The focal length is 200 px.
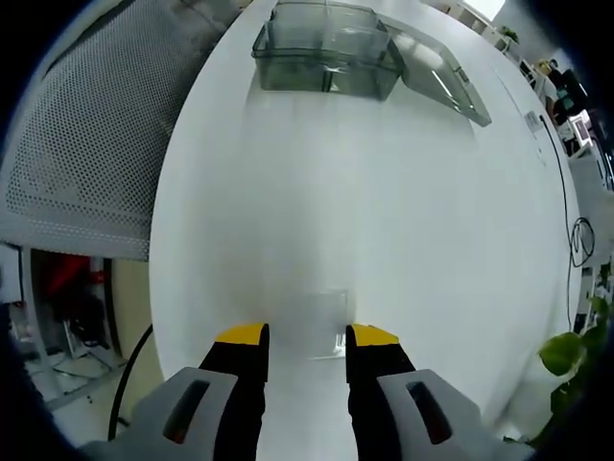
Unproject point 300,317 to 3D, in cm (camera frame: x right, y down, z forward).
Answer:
(-0.5, 5.3, 12.3)

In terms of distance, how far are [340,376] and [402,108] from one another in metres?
0.23

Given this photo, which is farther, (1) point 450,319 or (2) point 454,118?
(2) point 454,118

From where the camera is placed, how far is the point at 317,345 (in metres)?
0.12

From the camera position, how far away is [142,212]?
12.4 centimetres

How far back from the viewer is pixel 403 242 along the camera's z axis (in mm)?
131

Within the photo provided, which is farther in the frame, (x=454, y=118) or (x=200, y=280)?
(x=454, y=118)

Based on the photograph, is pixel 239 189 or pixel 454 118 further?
pixel 454 118

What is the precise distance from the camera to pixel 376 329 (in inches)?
3.71

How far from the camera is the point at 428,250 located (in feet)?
0.43

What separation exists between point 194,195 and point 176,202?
17 millimetres

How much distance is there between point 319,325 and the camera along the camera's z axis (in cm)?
12.2

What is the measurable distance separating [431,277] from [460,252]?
0.124 ft

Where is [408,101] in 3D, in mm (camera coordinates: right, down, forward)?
(99, -131, 150)

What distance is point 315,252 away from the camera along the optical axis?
0.13 m

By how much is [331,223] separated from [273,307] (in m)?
0.07

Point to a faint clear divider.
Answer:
(326, 322)

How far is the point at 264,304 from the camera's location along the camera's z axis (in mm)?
123

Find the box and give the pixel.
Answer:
[326,53]
